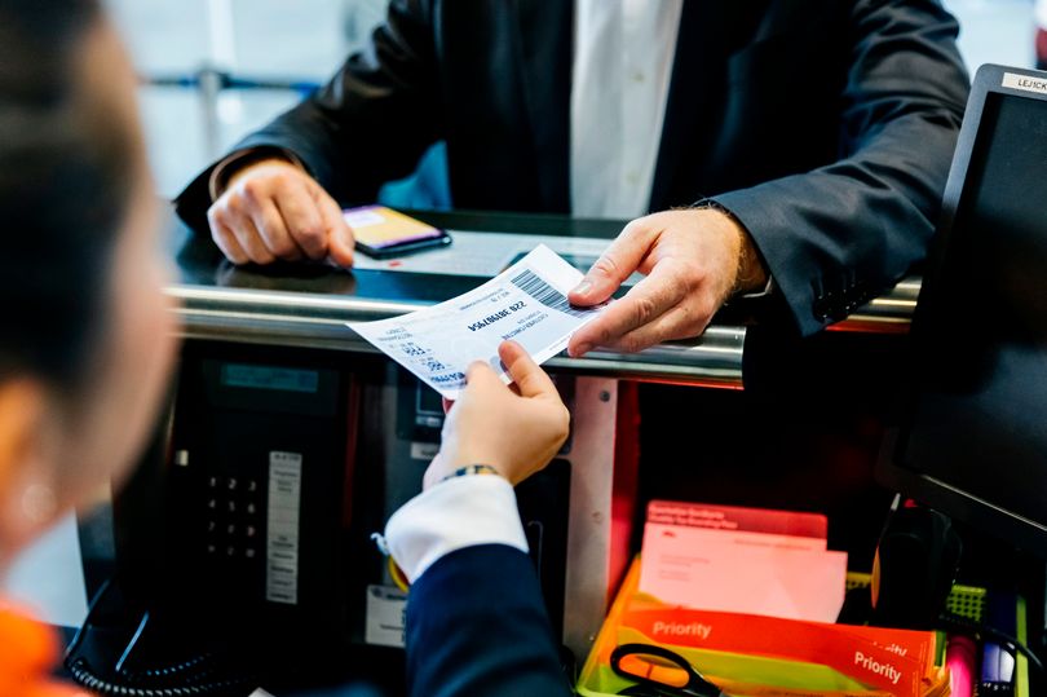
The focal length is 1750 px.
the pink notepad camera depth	1.43 m
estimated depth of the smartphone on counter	1.56 m
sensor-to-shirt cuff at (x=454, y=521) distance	1.17 m
